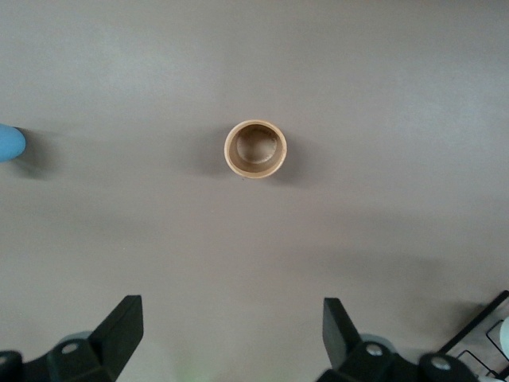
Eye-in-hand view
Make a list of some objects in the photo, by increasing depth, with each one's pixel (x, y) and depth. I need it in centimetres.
- blue object: [13, 143]; 51.3 cm
- wooden cup: [256, 149]; 52.8 cm
- black wire rack: [478, 345]; 59.5 cm

